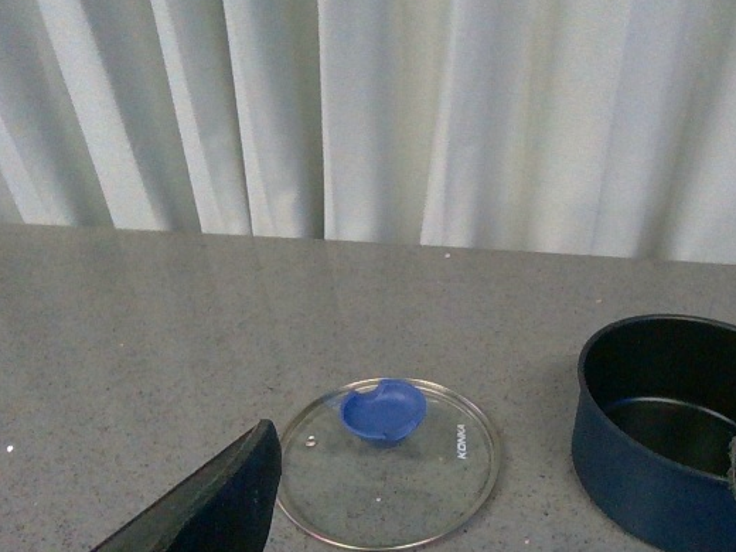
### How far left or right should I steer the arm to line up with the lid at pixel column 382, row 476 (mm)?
56 mm to the left, approximately.

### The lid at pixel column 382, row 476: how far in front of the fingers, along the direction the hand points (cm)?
Approximately 21.8 cm.

